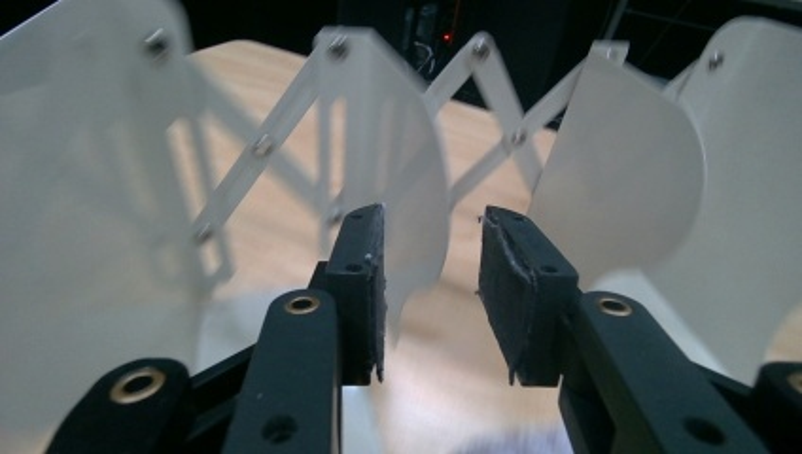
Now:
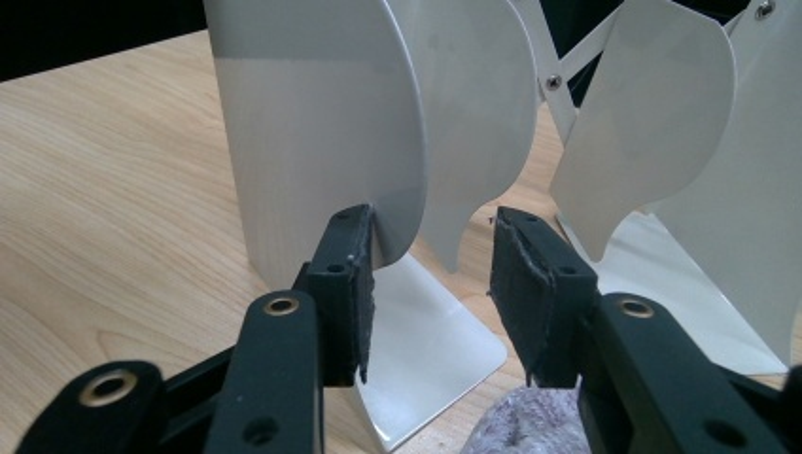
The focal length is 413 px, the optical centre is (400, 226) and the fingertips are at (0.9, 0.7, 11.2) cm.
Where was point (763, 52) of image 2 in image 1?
[719, 94]
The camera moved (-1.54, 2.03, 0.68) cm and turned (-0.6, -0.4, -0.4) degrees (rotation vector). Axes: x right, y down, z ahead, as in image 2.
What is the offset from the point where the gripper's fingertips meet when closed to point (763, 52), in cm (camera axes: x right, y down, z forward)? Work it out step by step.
In image 1: (719, 94)
Lens distortion: small
Without the rotation = (719, 94) rotated by (0.6, 0.4, 0.4) degrees = (726, 91)
Shift in y = 91 - 52 = 39 px
Pixels from centre = 91 - 226 = -135 px
Depth = (focal length * move down - pixels from centre * move ahead) / shift = (413 * 2.03 - (-135) * 0.68) / 39 = (838.39 - (-91.8)) / 39 = 930.19 / 39 = 23.9 cm
Right of the camera ~ 21.2 cm
Down from the camera ~ -10.2 cm
Offset = (right, down, depth) - fingertips = (21.2, -10.2, 23.9) - (0.9, 0.7, 11.2) = (20.3, -10.9, 12.7) cm
Between the fingers? no
